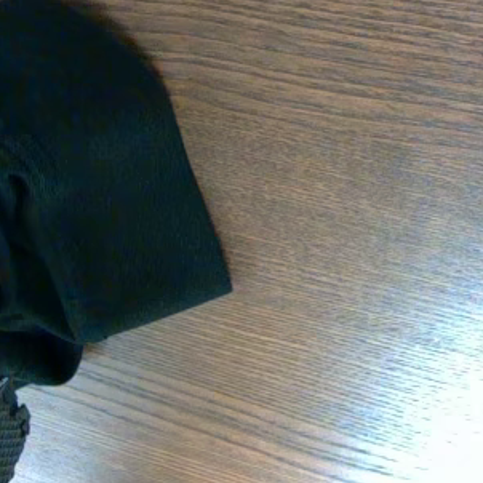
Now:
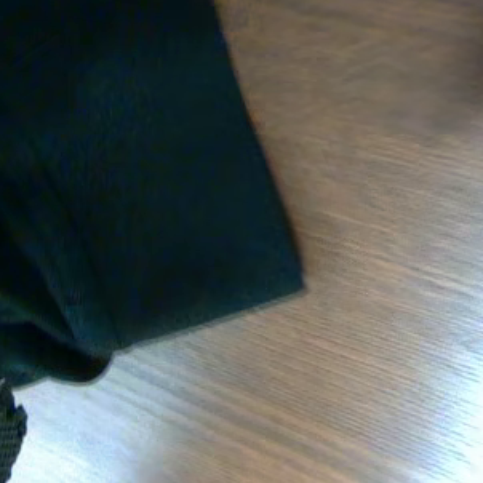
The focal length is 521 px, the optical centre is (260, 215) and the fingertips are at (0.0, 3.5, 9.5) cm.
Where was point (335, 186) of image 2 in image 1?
[248, 217]
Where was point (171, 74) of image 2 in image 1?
[140, 145]
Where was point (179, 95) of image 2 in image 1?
[145, 159]
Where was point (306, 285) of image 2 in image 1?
[232, 287]
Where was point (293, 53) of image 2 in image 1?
[222, 133]
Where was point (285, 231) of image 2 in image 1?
[216, 249]
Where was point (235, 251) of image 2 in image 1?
[180, 264]
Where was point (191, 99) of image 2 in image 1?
[153, 162]
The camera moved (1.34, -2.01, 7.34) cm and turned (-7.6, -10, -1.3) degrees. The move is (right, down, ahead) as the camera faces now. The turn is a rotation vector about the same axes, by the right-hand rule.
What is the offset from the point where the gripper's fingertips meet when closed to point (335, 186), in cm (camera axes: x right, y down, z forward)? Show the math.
Match in image 1: (248, 217)
Lens distortion: small
Without the rotation = (248, 217) rotated by (7.6, 10, 1.3) degrees = (341, 148)
Disparity in y = 148 − 186 = -38 px
Pixels from centre = 148 − 215 = -67 px
Depth = (focal length × move down − pixels from centre × move ahead) / disparity = (521 × (-2.01) − (-67) × 7.34) / (-38) = (-1047.21 − (-491.78)) / (-38) = -555.43 / (-38) = 14.6 cm
Right of the camera = (x − centre x) × depth / focal length = (335 − 260) × 14.6 / 521 = 2.1 cm
Down from the camera = (y − centre y) × depth / focal length = (186 − 215) × 14.6 / 521 = -0.8 cm
From the fingertips = (right, down, depth) − fingertips = (2.1, -0.8, 14.6) − (0.0, 3.5, 9.5) = (2.1, -4.3, 5.1) cm
Between the fingers? no
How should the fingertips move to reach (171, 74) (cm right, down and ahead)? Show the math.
Match in image 1: (140, 145)
Lens distortion: small
Without the rotation = (140, 145) rotated by (7.6, 10, 1.3) degrees = (234, 74)
Disparity in x = 234 − 171 = 63 px
Pixels from centre = 234 − 260 = -26 px
Depth = (focal length × move right − pixels from centre × move ahead) / disparity = (521 × 1.34 − (-26) × 7.34) / 63 = (698.14 − (-190.84)) / 63 = 888.98 / 63 = 14.1 cm
Right of the camera = (x − centre x) × depth / focal length = (171 − 260) × 14.1 / 521 = -2.4 cm
Down from the camera = (y − centre y) × depth / focal length = (74 − 215) × 14.1 / 521 = -3.8 cm
From the fingertips = (right, down, depth) − fingertips = (-2.4, -3.8, 14.1) − (0.0, 3.5, 9.5) = (-2.4, -7.3, 4.6) cm
Between the fingers? no
